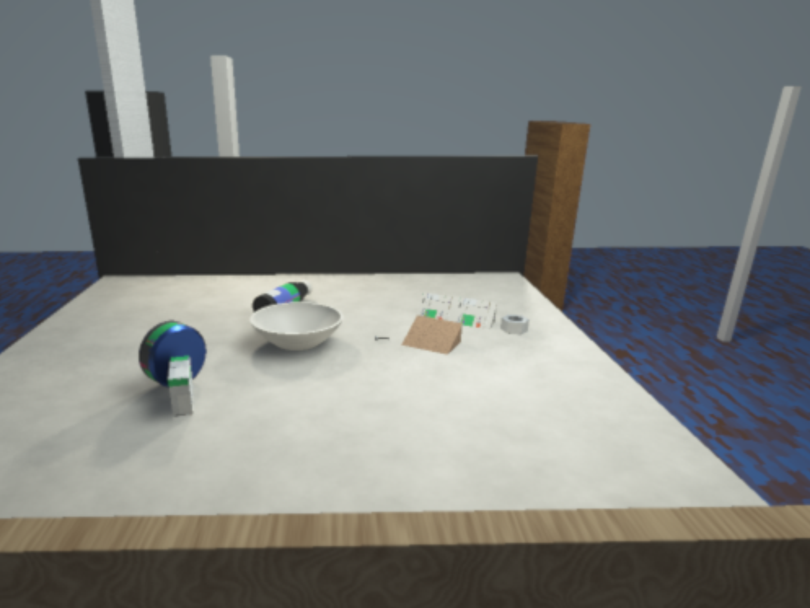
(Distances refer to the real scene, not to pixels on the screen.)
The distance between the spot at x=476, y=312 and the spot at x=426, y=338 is 5 inches.
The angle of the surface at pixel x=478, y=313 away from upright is 49 degrees.
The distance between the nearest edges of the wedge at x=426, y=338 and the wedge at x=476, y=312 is 3 inches.
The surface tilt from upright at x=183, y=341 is 0 degrees.
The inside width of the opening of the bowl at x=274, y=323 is 5 inches.
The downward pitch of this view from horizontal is 18 degrees.
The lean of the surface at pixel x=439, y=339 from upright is 61 degrees.
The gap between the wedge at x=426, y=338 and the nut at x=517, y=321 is 4 inches.
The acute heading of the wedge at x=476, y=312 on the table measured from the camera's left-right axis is 20 degrees.
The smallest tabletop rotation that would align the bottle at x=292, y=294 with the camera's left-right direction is 67 degrees.
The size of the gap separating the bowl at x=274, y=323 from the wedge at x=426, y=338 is 4 inches.
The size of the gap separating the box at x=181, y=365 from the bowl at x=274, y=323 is 5 inches.
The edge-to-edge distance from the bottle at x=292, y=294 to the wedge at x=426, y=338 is 9 inches.
